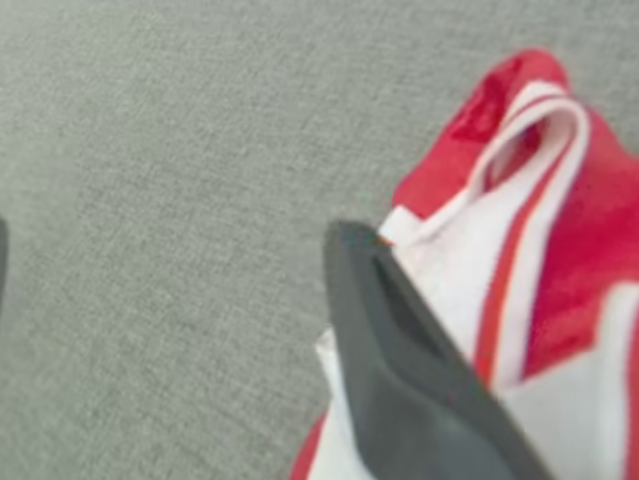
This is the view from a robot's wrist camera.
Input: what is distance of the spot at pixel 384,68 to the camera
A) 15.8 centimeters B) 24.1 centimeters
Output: B)
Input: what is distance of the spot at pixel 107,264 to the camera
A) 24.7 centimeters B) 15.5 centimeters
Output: A)
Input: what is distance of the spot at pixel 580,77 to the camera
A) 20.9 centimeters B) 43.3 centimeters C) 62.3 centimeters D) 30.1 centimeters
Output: A)
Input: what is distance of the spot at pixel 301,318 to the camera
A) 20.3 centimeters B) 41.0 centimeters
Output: A)
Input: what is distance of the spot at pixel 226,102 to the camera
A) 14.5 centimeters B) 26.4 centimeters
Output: B)
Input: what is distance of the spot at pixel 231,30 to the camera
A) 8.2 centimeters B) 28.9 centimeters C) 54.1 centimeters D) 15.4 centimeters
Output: B)
